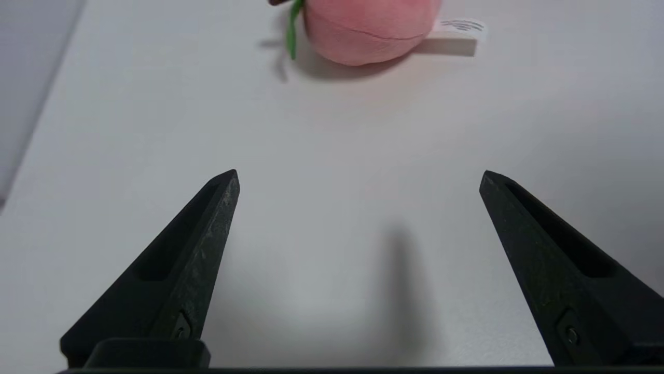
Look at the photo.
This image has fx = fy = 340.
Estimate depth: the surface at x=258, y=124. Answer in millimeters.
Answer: From where the picture was taken, the surface at x=258, y=124 is about 258 mm away.
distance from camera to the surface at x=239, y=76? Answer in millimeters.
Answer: The distance from the camera to the surface at x=239, y=76 is 291 mm.
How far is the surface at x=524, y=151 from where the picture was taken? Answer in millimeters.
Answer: The z-distance from the camera to the surface at x=524, y=151 is 207 mm.
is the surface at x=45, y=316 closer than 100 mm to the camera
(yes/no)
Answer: no
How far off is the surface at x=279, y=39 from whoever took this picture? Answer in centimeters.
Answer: The surface at x=279, y=39 sits 30.5 cm from the camera.
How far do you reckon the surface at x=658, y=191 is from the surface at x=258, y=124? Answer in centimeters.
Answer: The 3D distance between the surface at x=658, y=191 and the surface at x=258, y=124 comes to 25.2 cm.
